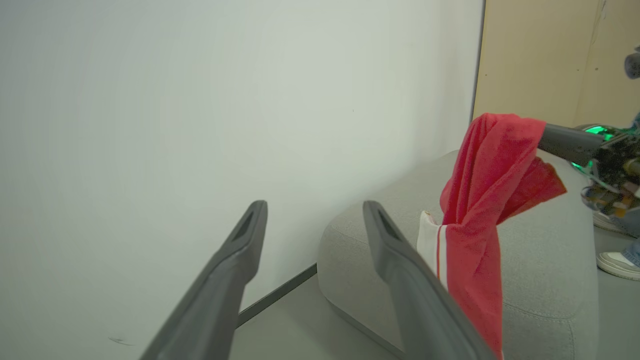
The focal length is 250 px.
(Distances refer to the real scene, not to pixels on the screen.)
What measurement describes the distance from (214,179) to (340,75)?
56.3 cm

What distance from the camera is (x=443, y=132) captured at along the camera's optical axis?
1.558 meters

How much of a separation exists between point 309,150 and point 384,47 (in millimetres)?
567

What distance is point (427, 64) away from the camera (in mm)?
1249

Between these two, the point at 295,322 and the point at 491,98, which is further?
the point at 491,98

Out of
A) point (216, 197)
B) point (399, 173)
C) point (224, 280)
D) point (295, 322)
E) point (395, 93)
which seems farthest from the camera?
point (399, 173)

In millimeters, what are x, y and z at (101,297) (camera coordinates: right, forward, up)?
(-492, 527, -241)

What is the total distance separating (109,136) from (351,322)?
0.762 meters

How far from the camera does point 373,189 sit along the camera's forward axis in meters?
1.153

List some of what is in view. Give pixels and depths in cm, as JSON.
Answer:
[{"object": "seat", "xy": [545, 259], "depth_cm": 43.9}]

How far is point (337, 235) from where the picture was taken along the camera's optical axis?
0.654 meters

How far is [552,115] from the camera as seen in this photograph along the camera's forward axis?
1505 mm

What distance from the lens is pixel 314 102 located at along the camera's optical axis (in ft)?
2.649

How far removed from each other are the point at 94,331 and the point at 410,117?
1418 millimetres

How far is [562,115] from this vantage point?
1.474 metres

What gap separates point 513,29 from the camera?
1.492 metres

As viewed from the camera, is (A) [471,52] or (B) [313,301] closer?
(B) [313,301]

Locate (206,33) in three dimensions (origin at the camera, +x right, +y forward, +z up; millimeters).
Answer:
(-264, 559, 375)
